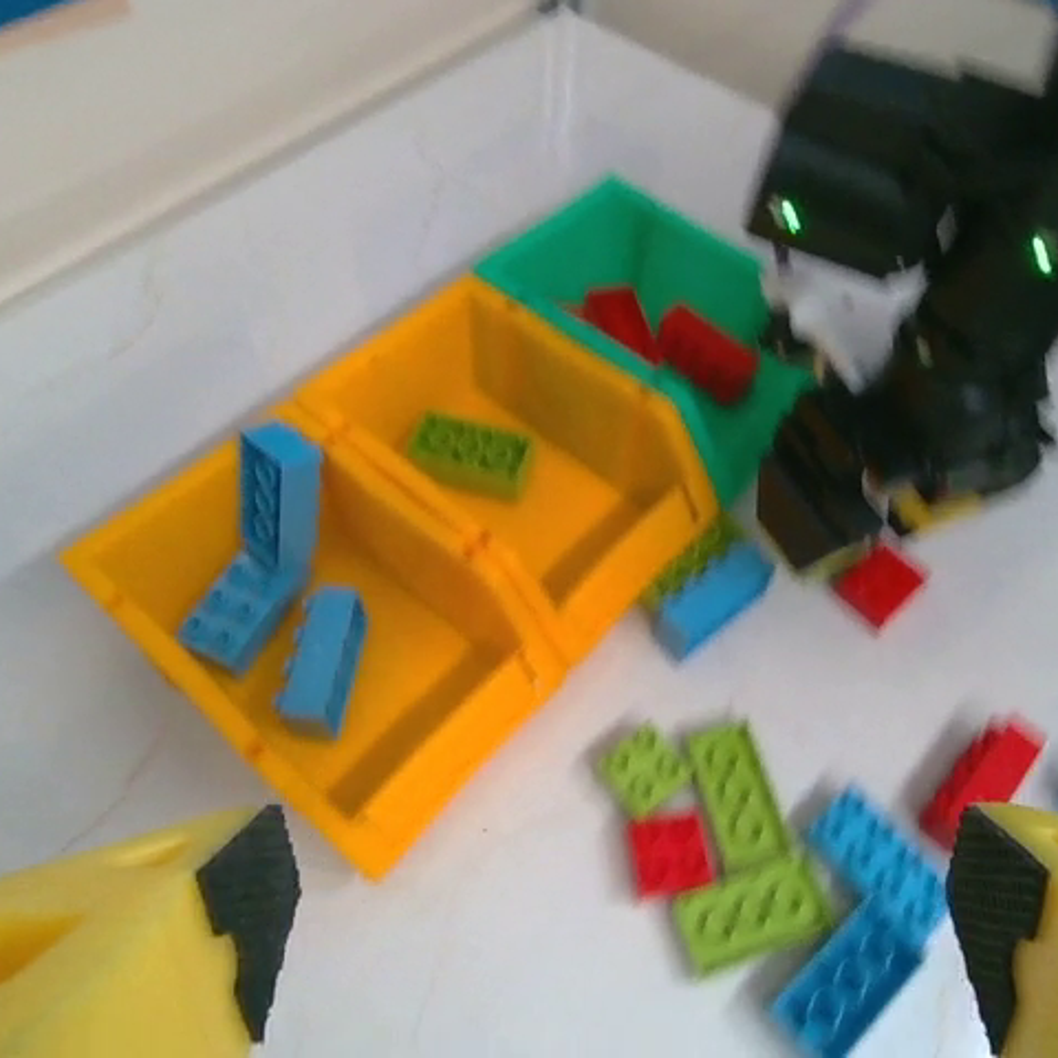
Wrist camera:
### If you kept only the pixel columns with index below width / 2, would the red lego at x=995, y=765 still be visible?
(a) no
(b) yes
(a) no

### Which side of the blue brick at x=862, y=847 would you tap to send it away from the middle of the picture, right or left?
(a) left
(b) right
(a) left

